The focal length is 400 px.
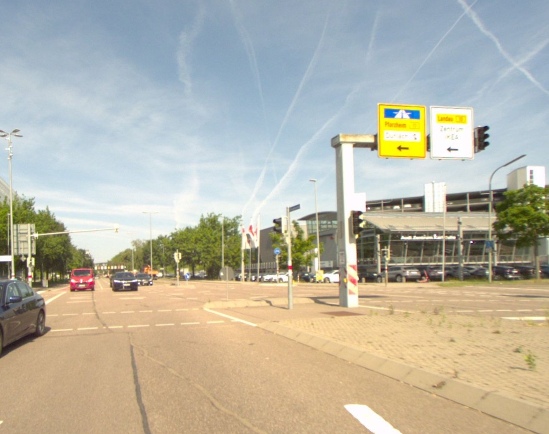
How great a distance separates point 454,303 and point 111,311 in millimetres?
13715

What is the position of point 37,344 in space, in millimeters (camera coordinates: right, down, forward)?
(-5462, 2908, 7898)

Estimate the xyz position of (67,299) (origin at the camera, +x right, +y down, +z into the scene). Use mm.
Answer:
(-11808, 4628, 20260)

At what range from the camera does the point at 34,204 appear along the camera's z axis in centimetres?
5069

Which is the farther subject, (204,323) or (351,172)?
(351,172)

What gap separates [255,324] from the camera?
36.8ft

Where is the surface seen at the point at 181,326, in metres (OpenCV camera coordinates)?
(-2.60, 3.05, 10.59)

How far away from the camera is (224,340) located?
8.61 metres

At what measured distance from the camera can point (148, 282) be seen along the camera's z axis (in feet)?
135

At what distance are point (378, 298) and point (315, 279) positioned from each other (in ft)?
76.9

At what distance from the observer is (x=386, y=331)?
357 inches

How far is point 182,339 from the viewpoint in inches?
343

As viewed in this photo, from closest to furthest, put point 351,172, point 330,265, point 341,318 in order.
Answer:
point 341,318 → point 351,172 → point 330,265

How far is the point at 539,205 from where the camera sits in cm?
3725

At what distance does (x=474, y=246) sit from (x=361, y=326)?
72.0m

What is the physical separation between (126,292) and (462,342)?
23358 millimetres

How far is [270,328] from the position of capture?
9.43m

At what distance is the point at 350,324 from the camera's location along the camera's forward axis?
986 centimetres

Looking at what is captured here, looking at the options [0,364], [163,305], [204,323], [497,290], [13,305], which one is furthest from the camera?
[497,290]

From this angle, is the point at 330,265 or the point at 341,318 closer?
the point at 341,318

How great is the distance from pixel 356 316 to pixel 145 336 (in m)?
6.50

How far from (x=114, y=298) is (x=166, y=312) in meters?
8.77

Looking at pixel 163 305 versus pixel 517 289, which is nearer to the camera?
pixel 163 305
